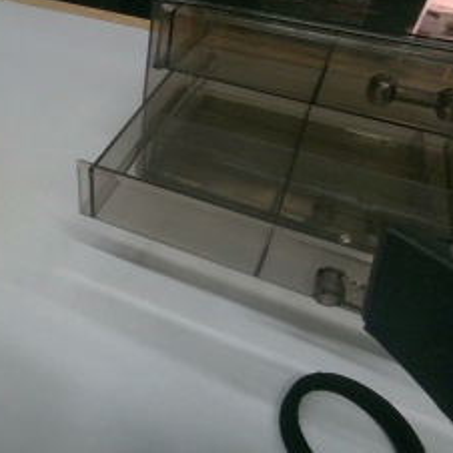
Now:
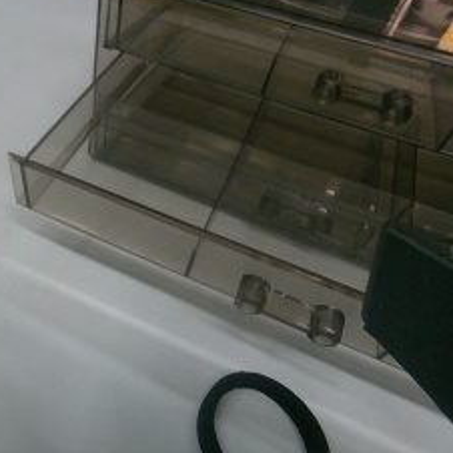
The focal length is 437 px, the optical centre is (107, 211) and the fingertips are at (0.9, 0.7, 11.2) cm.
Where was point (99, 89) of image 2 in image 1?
[149, 108]
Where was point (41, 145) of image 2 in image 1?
[107, 152]
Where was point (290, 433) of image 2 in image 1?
[378, 435]
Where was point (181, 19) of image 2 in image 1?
[224, 40]
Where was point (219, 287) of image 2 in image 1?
[291, 285]
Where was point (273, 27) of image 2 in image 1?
[318, 38]
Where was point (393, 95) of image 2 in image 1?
[448, 92]
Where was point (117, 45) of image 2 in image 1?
[167, 64]
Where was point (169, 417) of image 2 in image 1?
[247, 420]
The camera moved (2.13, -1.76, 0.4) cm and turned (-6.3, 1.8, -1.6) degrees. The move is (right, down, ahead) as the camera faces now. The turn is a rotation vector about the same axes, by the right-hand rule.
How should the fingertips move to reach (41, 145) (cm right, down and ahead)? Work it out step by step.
Same point in image 1: (107, 152)
Lens distortion: small
With the camera's turn undone = (107, 152) rotated by (6.3, -1.8, 1.6) degrees = (95, 102)
Disparity in x = 95 - 41 = 54 px
Pixels from centre = 95 - 107 = -12 px
Depth = (focal length · move right - pixels from centre · move ahead) / disparity = (437 · 2.13 - (-12) · 0.4) / 54 = (930.81 - (-4.8)) / 54 = 935.61 / 54 = 17.3 cm
Right of the camera = (x - centre x) · depth / focal length = (41 - 107) · 17.3 / 437 = -2.6 cm
Down from the camera = (y - centre y) · depth / focal length = (145 - 211) · 17.3 / 437 = -2.6 cm
Offset = (right, down, depth) - fingertips = (-2.6, -2.6, 17.3) - (0.9, 0.7, 11.2) = (-3.5, -3.3, 6.1) cm
Between the fingers? no
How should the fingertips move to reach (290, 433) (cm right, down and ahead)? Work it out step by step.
Same point in image 1: (378, 435)
Lens distortion: small
With the camera's turn undone = (378, 435) rotated by (6.3, -1.8, 1.6) degrees = (342, 381)
Disparity in x = 342 - 290 = 52 px
Pixels from centre = 342 - 107 = 235 px
Depth = (focal length · move right - pixels from centre · move ahead) / disparity = (437 · 2.13 - 235 · 0.4) / 52 = (930.81 - 94) / 52 = 836.81 / 52 = 16.1 cm
Right of the camera = (x - centre x) · depth / focal length = (290 - 107) · 16.1 / 437 = 6.7 cm
Down from the camera = (y - centre y) · depth / focal length = (433 - 211) · 16.1 / 437 = 8.2 cm
Offset = (right, down, depth) - fingertips = (6.7, 8.2, 16.1) - (0.9, 0.7, 11.2) = (5.8, 7.5, 4.9) cm
Between the fingers? no
